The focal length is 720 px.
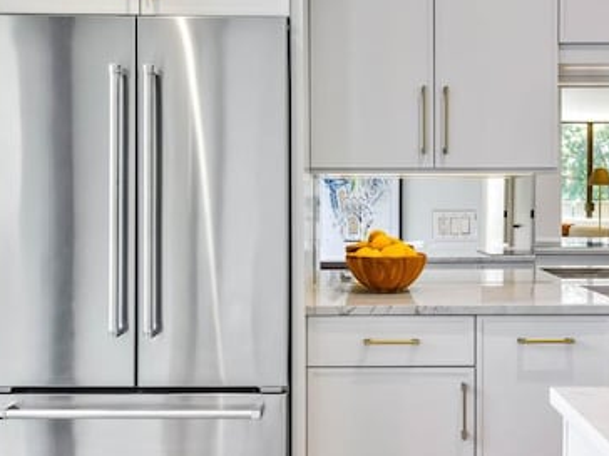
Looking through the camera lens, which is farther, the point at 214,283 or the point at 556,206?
the point at 556,206

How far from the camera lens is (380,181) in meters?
2.75

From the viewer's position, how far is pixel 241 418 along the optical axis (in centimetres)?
205

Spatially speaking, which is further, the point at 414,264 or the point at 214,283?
the point at 414,264

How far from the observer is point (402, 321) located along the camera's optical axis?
2221 mm

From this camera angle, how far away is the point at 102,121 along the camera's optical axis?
6.78 feet

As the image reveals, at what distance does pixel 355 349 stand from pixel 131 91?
1013 millimetres

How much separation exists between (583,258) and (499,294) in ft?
1.97

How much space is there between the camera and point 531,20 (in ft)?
7.84

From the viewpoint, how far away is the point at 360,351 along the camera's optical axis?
2.23m

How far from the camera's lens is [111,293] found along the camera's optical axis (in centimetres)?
205

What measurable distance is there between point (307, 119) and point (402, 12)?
498mm

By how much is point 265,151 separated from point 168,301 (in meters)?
0.50

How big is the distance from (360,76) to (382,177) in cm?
46

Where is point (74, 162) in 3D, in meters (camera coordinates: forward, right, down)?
(2.08, -0.65, -0.19)

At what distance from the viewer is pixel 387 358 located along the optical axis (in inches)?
87.7

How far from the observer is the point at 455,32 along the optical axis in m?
2.41

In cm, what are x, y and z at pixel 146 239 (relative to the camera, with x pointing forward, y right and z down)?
(204, -44, 3)

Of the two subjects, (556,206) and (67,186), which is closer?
(67,186)

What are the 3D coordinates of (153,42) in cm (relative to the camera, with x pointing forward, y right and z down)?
(204, -42, -52)

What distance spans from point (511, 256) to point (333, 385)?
0.99 metres
